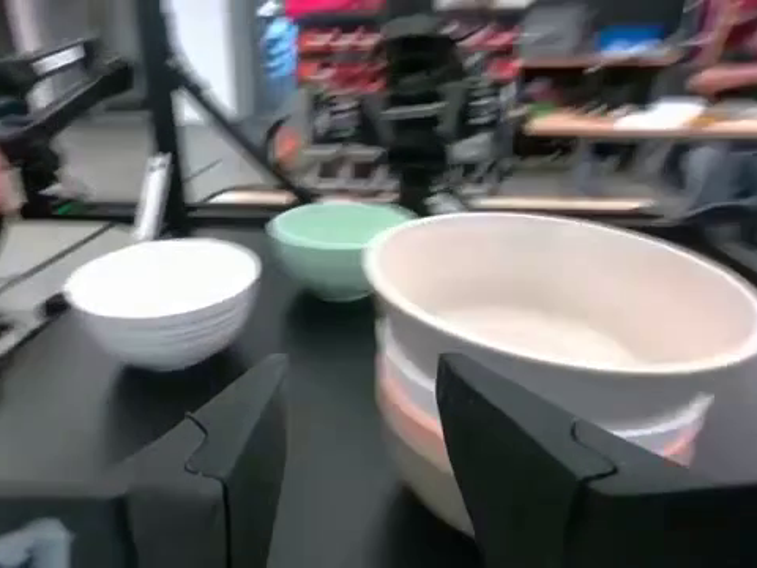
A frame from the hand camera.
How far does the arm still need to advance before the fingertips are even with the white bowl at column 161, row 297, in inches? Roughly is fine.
14 inches
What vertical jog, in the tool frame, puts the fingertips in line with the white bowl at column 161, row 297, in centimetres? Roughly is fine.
down: 12 centimetres
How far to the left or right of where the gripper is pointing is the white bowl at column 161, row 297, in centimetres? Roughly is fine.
left: 15 centimetres
